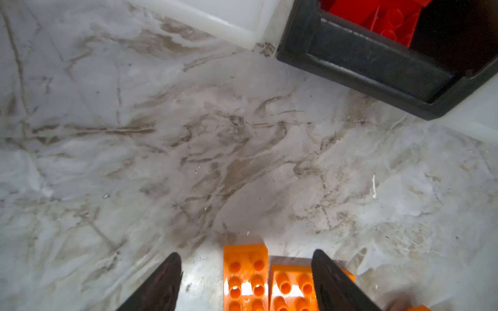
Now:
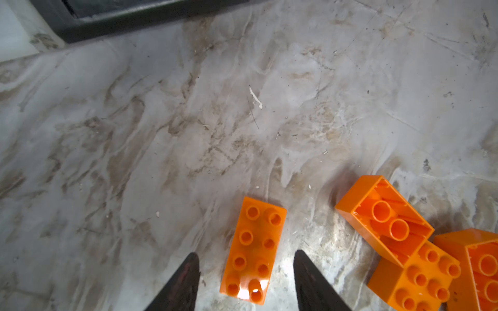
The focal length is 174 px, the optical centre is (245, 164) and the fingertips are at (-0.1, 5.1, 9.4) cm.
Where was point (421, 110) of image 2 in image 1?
[486, 278]
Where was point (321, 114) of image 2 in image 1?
[414, 233]
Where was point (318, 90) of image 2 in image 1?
[422, 212]
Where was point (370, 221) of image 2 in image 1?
out of view
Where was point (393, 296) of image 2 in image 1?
out of view
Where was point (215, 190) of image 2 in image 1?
[303, 243]
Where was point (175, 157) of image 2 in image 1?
[287, 194]
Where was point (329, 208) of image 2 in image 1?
out of view
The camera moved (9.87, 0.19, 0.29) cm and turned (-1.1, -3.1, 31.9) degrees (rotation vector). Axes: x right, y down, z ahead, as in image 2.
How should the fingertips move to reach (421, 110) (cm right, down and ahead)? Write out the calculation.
In image 1: (486, 278)
Lens distortion: small
Without the rotation = (486, 278) rotated by (1.1, 3.1, -31.9) degrees = (540, 125)
Shift in x = 540 − 421 = 119 px
Pixels from centre = 540 − 245 = 295 px
Depth = (focal length × move right − pixels from centre × move ahead) ÷ shift = (174 × 9.87 − 295 × 0.29) ÷ 119 = (1717.38 − 85.55) ÷ 119 = 1631.83 ÷ 119 = 13.7 cm
Right of the camera ≈ 13.9 cm
Down from the camera ≈ -4.0 cm
Offset = (right, down, depth) − fingertips = (13.9, -4.0, 13.7) − (-0.1, 5.1, 9.4) = (14.0, -9.1, 4.3) cm
Would closing now pinch that exact spot? no
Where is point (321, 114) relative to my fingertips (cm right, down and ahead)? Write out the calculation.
In image 1: (414, 233)
Lens distortion: small
Without the rotation = (414, 233) rotated by (1.1, 3.1, -31.9) degrees = (444, 126)
Shift in x = 444 − 321 = 123 px
Pixels from centre = 444 − 245 = 199 px
Depth = (focal length × move right − pixels from centre × move ahead) ÷ shift = (174 × 9.87 − 199 × 0.29) ÷ 123 = (1717.38 − 57.71) ÷ 123 = 1659.67 ÷ 123 = 13.5 cm
Right of the camera ≈ 5.9 cm
Down from the camera ≈ -3.6 cm
Offset = (right, down, depth) − fingertips = (5.9, -3.6, 13.5) − (-0.1, 5.1, 9.4) = (6.0, -8.7, 4.1) cm
Would closing now pinch that exact spot? no
